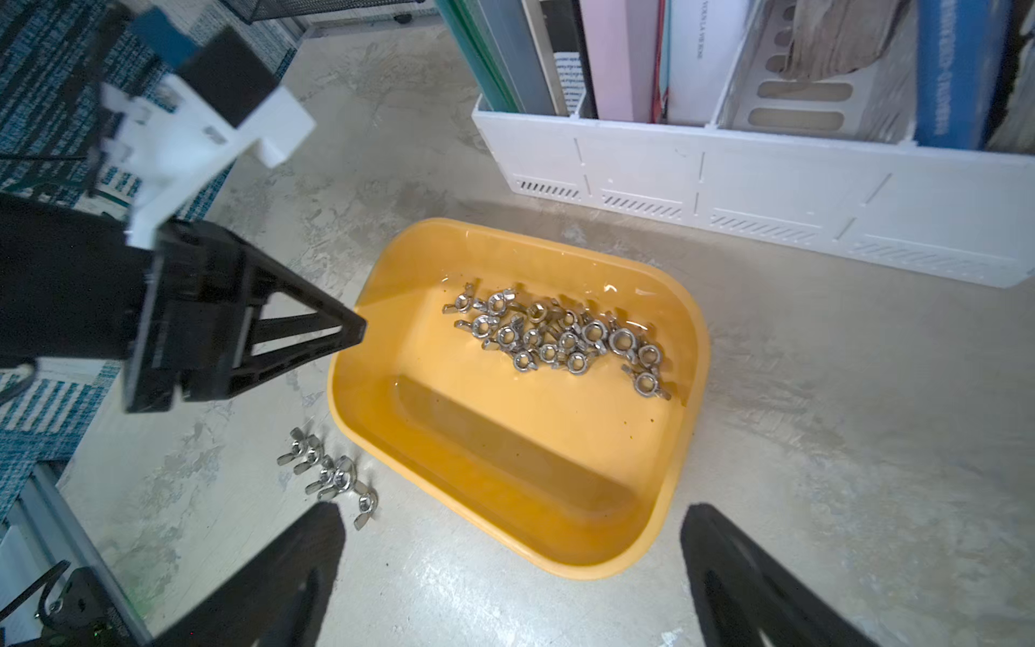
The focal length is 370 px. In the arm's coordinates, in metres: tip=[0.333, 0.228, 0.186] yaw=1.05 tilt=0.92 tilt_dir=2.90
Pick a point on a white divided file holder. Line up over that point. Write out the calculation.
White divided file holder: at (784, 207)
Spot straight below the gripper: (601, 504)
Offset right in the image ≈ 0.130 m
Offset up in the image ≈ 0.154 m
Image right, in the arm's axes = (cos(yaw), sin(yaw)) = (cos(1.05), sin(1.05)) = (0.498, 0.867)
Image up, in the arm's axes = (-sin(yaw), cos(yaw)) = (-0.867, 0.498)
Move = offset right · image right + offset up · image up = 0.130 · (0.498, 0.867) + 0.154 · (-0.867, 0.498) = (-0.069, 0.189) m
Target = tip + move = (0.333, 0.228) + (-0.069, 0.189) = (0.264, 0.417) m
Length of the move = √((-0.069)² + 0.189²) = 0.201 m
Lined up to begin with (within 0.02 m)? 0.201 ≥ 0.02, so no
